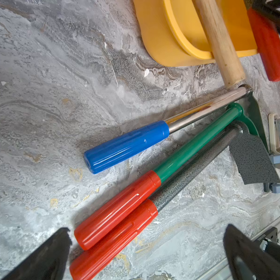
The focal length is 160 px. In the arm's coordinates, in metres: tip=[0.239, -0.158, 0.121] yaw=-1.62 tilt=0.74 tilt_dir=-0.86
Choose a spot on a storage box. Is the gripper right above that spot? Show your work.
Storage box: at (158, 48)
Going straight down, the gripper lands at: (95, 190)
Error right in the picture ≈ 0.064 m
Error up in the picture ≈ 0.159 m
Picture right, in the arm's axes = (cos(yaw), sin(yaw)) = (cos(-1.62), sin(-1.62)) = (-0.049, -0.999)
Picture up, in the arm's axes = (-sin(yaw), cos(yaw)) = (0.999, -0.049)
Move = error right × picture right + error up × picture up = 0.064 × (-0.049, -0.999) + 0.159 × (0.999, -0.049) = (0.156, -0.072) m
Target = tip + move = (0.239, -0.158) + (0.156, -0.072) = (0.395, -0.230) m
Length of the move = √(0.156² + (-0.072)²) = 0.172 m
Lined up (within 0.02 m)? 0.172 ≥ 0.02, so no
